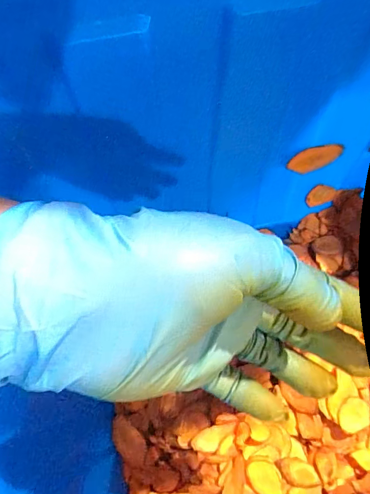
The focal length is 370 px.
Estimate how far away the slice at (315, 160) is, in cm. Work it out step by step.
Edge pixels: (285, 167), (343, 149)
Real span ≈ 7.7 cm
Span in pixels = sqrt((343 - 285)^2 + (167 - 149)^2) = 61 px
Distance from the camera = focal length * real span / span in pixels = 370 * 7.7 / 61 = 46.7 cm
